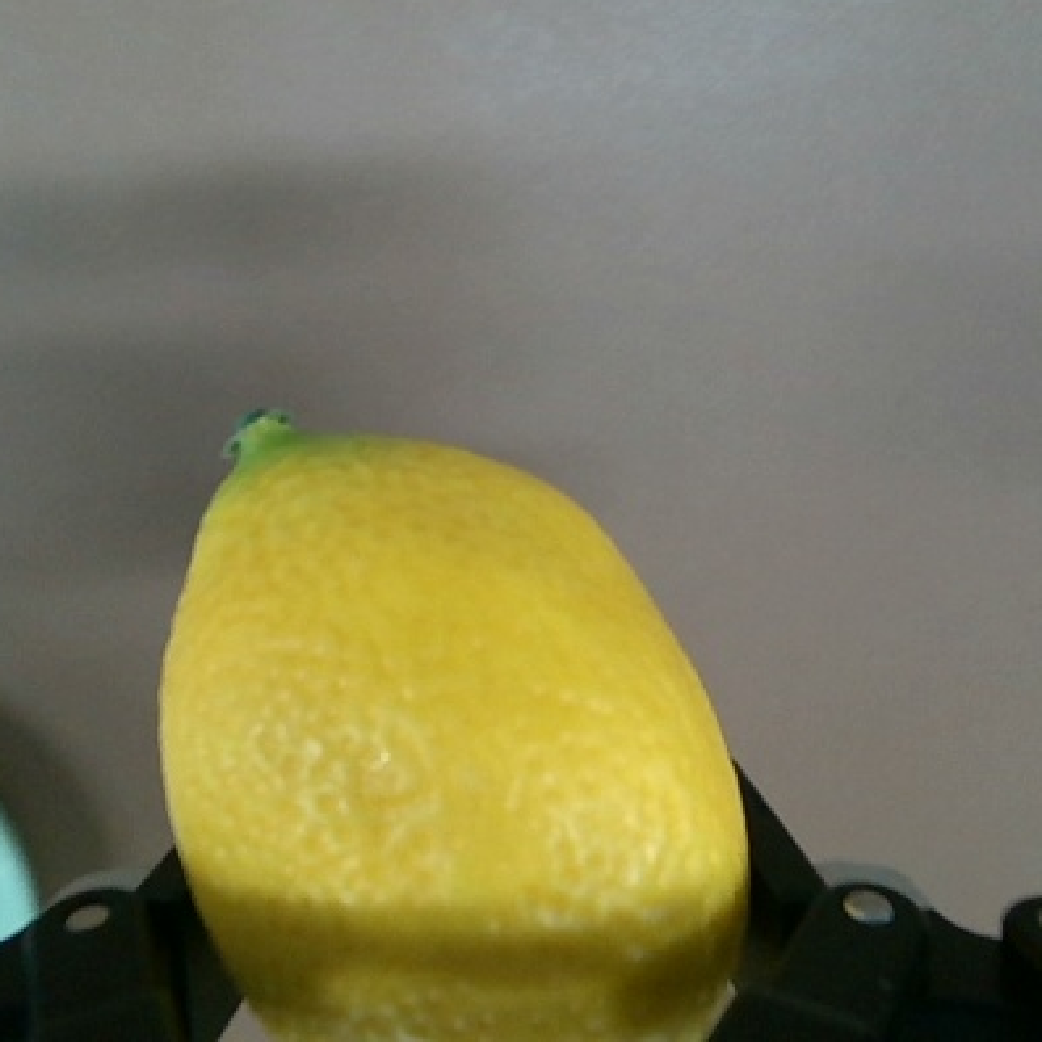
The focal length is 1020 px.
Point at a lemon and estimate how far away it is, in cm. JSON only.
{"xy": [450, 786], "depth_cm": 10.3}
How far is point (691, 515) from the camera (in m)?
0.38
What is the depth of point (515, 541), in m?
0.12
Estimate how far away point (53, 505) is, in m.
0.35
